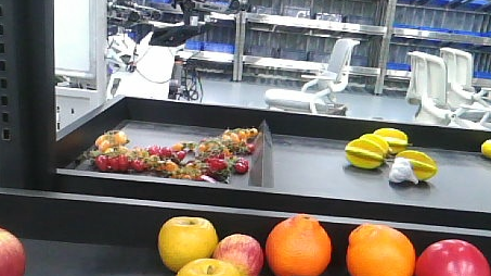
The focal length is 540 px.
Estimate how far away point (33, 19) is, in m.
0.727
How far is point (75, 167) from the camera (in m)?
1.079
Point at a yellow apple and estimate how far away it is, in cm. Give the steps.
Pixel: (188, 239)
Endpoints: (159, 251), (212, 227)
Apparent size = √((212 - 159)² + (251 - 227)²) = 58 px
Real size ≈ 7.6 cm
Depth = focal length · real size / apparent size = 540 · 7.6 / 58 = 70.8 cm
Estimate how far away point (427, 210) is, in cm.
88.6
